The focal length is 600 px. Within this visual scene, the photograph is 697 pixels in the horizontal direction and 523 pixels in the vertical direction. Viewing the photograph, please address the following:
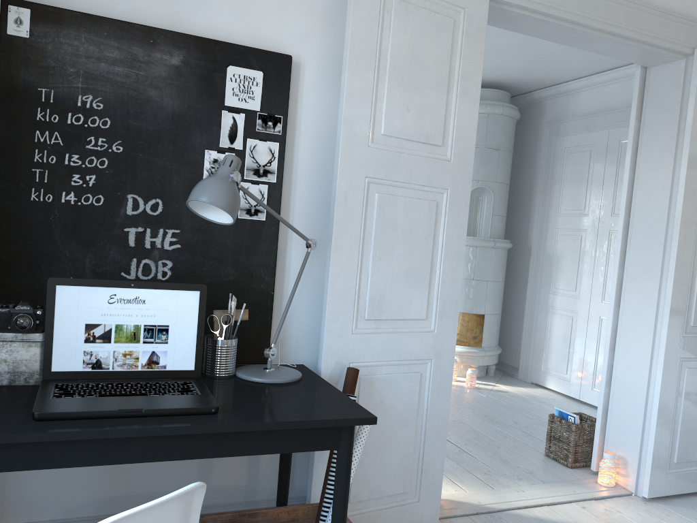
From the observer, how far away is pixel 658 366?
315 cm

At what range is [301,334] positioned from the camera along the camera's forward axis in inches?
95.2

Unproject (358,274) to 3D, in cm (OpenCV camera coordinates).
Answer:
(4, 1, 232)

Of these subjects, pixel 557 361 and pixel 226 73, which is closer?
pixel 226 73

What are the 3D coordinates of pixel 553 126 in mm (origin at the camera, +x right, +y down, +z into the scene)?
(1921, -1373, 5669)

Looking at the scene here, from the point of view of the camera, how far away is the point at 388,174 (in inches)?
92.5

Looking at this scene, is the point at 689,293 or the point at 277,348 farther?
the point at 689,293

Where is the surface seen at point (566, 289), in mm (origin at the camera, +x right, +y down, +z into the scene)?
(1953, 154, 5402)

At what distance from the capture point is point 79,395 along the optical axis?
1596 mm

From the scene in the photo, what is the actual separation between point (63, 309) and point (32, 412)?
0.37 m

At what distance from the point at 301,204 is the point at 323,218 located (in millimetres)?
109

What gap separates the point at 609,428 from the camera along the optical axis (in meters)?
3.45

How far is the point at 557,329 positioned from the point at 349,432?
166 inches

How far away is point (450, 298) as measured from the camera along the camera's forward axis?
2.58 m

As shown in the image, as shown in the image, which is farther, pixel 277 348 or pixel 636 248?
pixel 636 248

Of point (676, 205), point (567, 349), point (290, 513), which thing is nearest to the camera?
point (290, 513)

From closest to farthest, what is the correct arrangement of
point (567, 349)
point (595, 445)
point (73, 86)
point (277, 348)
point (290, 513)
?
point (73, 86)
point (290, 513)
point (277, 348)
point (595, 445)
point (567, 349)

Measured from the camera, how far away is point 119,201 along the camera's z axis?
6.74 ft

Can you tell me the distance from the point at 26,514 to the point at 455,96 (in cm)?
224

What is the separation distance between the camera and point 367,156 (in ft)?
7.51

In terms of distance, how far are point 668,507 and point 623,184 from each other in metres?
1.74

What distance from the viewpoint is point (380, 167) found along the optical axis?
7.62 feet

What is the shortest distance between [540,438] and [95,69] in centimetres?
350
